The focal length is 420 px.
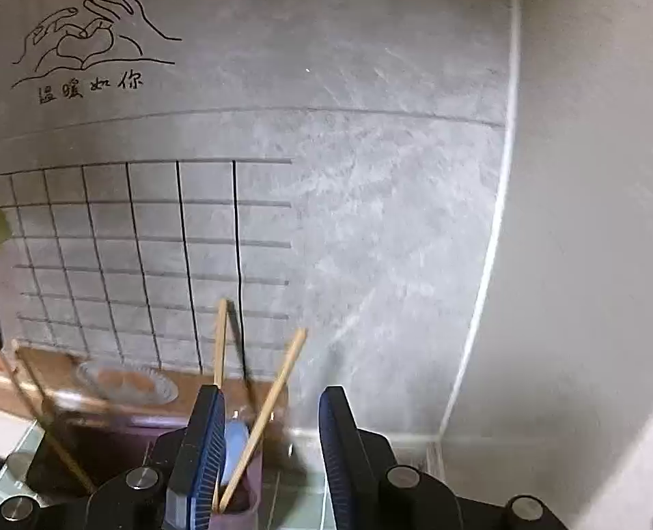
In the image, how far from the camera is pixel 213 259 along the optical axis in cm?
30.6

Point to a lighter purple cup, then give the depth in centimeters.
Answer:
(237, 529), 25.8 centimeters

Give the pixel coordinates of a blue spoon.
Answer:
(237,447)

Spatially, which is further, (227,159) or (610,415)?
(227,159)

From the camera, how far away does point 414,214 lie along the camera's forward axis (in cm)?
28.2

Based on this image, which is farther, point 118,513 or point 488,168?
point 488,168

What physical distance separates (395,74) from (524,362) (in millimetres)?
188

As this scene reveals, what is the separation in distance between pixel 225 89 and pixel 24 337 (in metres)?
0.339

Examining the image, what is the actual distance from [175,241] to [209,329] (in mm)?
82

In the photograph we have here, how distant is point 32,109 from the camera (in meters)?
0.252

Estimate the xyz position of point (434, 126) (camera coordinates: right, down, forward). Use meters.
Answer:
(0.071, -0.089, 0.255)

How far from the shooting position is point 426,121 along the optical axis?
0.833ft

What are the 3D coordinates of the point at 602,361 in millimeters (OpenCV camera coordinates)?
(115, 37, 143)

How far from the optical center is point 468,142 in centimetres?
25.8

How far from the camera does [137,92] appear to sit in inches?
9.84

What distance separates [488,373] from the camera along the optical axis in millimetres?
280

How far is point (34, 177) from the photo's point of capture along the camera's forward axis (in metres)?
0.279

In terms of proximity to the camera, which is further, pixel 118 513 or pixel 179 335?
pixel 179 335

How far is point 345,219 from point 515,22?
18.1 cm
